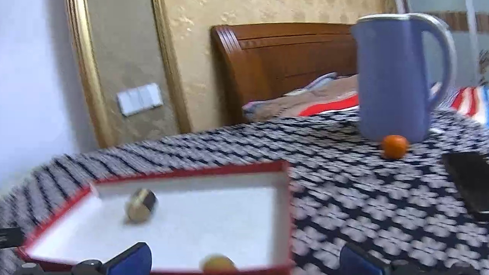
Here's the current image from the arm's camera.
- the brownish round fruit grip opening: 34 mm
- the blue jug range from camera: 427 mm
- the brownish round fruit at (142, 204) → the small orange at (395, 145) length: 373 mm
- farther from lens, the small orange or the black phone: the small orange
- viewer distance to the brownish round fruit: 346 mm
